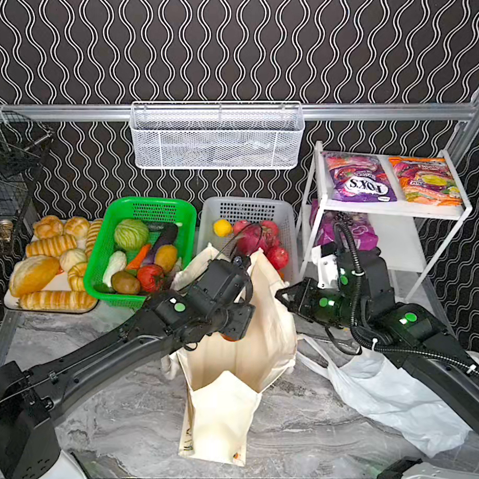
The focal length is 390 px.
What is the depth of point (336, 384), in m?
0.865
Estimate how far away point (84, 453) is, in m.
0.824
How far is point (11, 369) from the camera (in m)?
0.447
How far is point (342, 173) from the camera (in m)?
0.822
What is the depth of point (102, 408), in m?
0.884
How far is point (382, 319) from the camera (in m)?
0.542
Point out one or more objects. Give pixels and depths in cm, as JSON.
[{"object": "purple Fox's candy bag", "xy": [353, 177], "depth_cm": 80.6}, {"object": "braided bread", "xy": [47, 246], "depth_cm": 113.0}, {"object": "green cabbage", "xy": [129, 234], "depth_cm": 110.1}, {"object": "purple eggplant", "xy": [168, 230], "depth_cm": 117.5}, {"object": "orange candy bag", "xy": [424, 180], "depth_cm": 81.0}, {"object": "large round bread loaf", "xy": [28, 274], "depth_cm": 104.0}]
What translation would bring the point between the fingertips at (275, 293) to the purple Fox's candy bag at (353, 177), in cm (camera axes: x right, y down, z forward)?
16.9, -23.6, 4.6
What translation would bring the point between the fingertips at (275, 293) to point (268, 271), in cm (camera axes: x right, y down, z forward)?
-1.0, -4.2, 2.7
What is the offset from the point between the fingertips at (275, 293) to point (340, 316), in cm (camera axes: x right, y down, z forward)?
7.7, 2.9, -14.1
